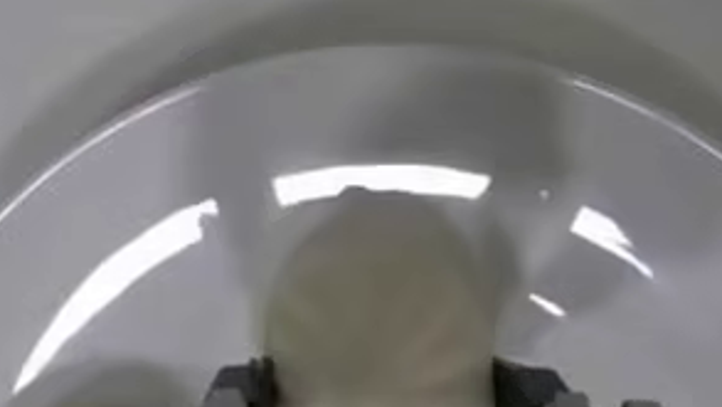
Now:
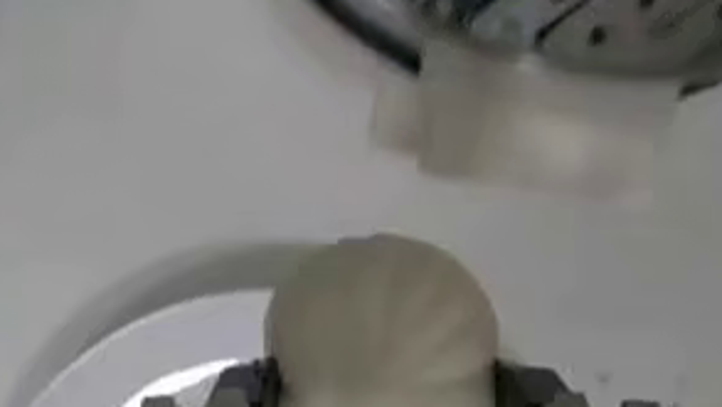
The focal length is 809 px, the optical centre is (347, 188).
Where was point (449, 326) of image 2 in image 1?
moved
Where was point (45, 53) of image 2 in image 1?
out of view
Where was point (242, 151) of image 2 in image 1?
out of view
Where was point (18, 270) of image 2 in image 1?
out of view
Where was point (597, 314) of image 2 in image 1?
out of view
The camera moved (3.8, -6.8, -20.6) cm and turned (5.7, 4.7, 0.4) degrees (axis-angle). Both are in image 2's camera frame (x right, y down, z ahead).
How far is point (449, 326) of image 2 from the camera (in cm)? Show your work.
Same point in image 1: it moved, so can't triangulate
Estimated depth ~ 22.8 cm
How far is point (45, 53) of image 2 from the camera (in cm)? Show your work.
Same point in image 1: out of view, so can't triangulate
Estimated depth ~ 45.2 cm
